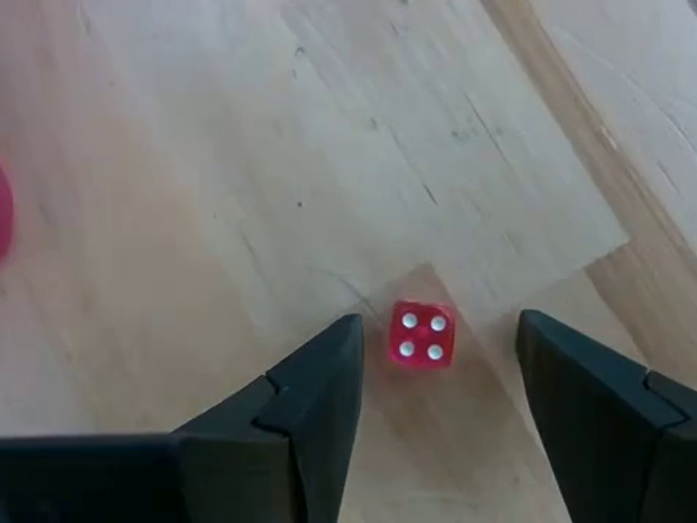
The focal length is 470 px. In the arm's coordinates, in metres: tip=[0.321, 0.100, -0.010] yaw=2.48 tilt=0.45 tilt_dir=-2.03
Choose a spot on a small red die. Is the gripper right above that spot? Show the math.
Small red die: pixel (423, 331)
Spot straight below the gripper: (450, 340)
Error right in the image ≈ -0.005 m
Error up in the image ≈ 0.002 m
Image right, in the arm's axes = (cos(yaw), sin(yaw)) = (cos(2.48), sin(2.48)) = (-0.789, 0.614)
Image up, in the arm's axes = (-sin(yaw), cos(yaw)) = (-0.614, -0.789)
Move = error right * image right + error up * image up = -0.005 * (-0.789, 0.614) + 0.002 * (-0.614, -0.789) = (0.003, -0.005) m
Target = tip + move = (0.321, 0.100) + (0.003, -0.005) = (0.324, 0.095) m
Length of the move = sqrt(0.003^2 + (-0.005)^2) = 0.006 m
Lined up (within 0.02 m)? 0.006 < 0.02, so yes
